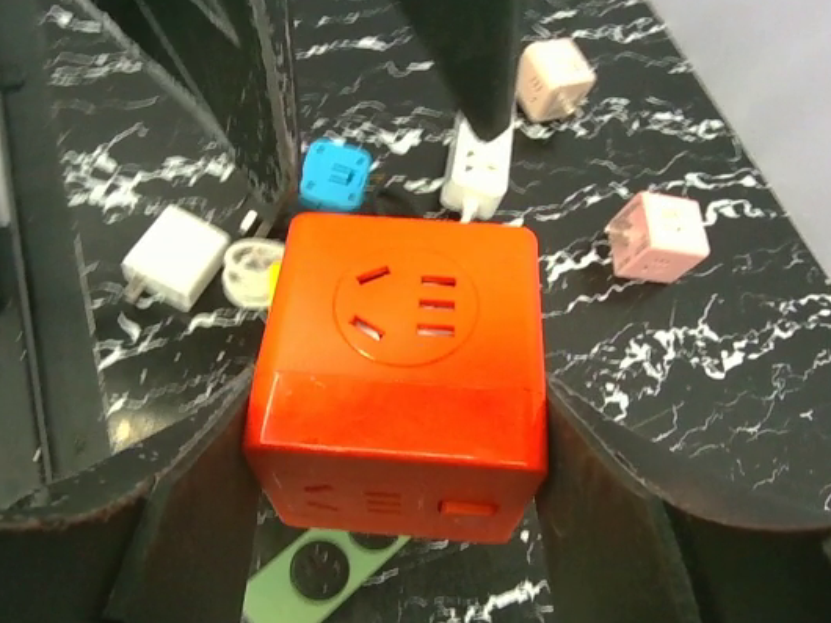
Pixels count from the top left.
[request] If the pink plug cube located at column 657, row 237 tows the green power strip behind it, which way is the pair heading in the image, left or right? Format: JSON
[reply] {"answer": "right"}
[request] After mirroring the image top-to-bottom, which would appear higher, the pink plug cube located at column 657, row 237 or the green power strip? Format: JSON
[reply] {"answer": "the green power strip"}
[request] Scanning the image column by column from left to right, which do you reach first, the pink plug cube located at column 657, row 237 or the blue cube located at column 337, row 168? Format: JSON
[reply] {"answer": "the blue cube"}
